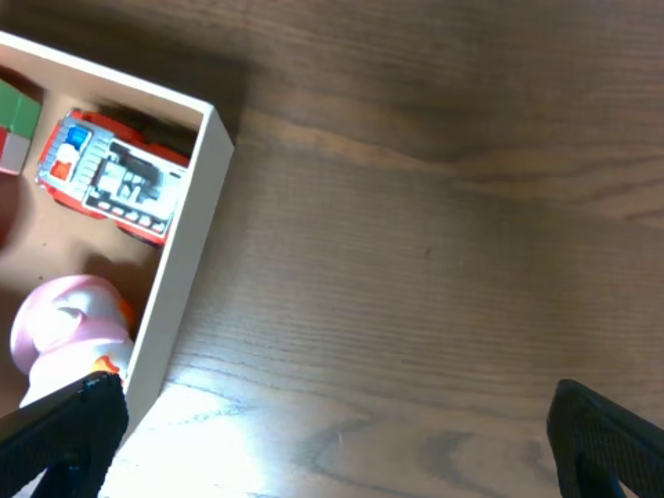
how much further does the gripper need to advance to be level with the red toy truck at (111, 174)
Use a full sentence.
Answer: In the pointing direction, the distance still to close between the jaws and the red toy truck at (111, 174) is 15.1 cm.
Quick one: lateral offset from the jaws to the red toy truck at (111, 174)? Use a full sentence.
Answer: The left/right displacement of the red toy truck at (111, 174) relative to the tool tip is 11.3 cm left.
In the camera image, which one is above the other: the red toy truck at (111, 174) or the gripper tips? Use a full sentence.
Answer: The red toy truck at (111, 174) appears above the gripper tips in the camera image.
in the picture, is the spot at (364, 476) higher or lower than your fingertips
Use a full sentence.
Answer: The spot at (364, 476) is lower in the picture.
